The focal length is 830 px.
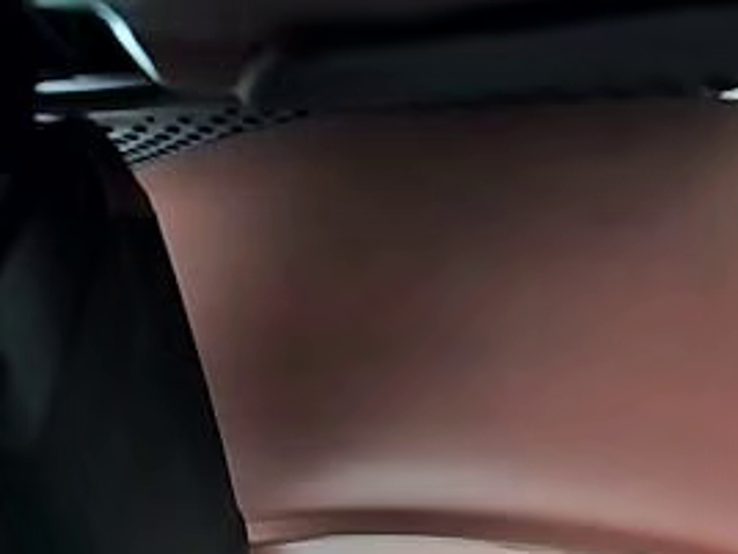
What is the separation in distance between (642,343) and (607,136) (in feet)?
0.069

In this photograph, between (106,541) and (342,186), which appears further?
(342,186)

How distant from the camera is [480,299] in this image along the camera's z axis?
0.285 feet

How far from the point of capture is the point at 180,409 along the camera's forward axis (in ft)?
0.239

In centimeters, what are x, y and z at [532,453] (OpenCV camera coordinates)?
(1.8, 1.9, 8.6)

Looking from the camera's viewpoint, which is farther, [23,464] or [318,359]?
[318,359]

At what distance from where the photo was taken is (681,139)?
86 mm

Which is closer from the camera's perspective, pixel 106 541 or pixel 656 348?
pixel 106 541

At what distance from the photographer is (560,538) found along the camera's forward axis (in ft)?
0.290

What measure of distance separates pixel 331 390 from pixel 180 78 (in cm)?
3.7

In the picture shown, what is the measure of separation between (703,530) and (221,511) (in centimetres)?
5.2

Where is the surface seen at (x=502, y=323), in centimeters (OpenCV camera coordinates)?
(1.4, 0.5, 8.7)

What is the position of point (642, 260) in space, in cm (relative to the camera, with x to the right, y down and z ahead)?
(2.8, -0.1, 8.6)

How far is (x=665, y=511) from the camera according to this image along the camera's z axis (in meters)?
0.086

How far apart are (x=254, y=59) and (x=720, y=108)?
48mm

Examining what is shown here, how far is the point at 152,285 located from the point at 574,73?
0.039 meters

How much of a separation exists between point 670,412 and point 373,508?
33mm

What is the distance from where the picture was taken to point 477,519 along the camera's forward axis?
0.089 m

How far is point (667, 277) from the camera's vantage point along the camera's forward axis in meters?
0.086

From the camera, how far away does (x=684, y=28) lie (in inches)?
2.62

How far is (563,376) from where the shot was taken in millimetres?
86
